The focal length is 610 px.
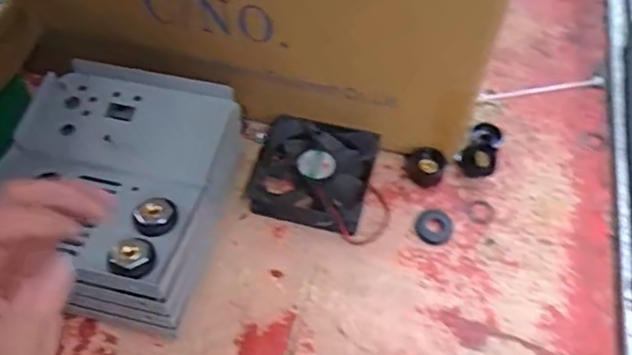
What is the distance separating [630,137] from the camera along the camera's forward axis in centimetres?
54.7

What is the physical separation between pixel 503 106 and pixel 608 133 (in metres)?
0.096

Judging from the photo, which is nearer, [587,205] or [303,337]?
[303,337]

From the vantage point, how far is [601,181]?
0.532m

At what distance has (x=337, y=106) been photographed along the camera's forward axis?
1.717 ft

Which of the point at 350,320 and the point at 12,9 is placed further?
the point at 12,9

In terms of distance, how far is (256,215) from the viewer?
52.0 centimetres

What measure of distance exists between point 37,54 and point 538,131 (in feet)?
1.637

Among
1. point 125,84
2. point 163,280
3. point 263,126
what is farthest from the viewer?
point 263,126

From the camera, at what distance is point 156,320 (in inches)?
16.60

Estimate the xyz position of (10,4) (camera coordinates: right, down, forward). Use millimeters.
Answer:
(-261, -148, 525)

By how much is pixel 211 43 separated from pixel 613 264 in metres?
0.369

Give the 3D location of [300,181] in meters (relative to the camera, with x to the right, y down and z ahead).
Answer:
(-0.013, 0.003, 0.529)

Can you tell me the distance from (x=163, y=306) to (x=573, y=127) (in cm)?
40.1

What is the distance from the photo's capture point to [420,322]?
1.512ft

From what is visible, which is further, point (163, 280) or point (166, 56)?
point (166, 56)

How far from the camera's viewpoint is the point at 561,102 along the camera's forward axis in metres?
0.590

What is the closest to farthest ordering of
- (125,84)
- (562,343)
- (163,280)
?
(163,280) → (562,343) → (125,84)

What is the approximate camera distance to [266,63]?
0.508 m

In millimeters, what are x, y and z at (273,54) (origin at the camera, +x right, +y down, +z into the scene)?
(-34, -100, 499)

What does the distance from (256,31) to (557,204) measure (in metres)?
0.290

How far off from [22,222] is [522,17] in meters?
0.543

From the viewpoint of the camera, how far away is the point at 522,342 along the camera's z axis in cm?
45.2
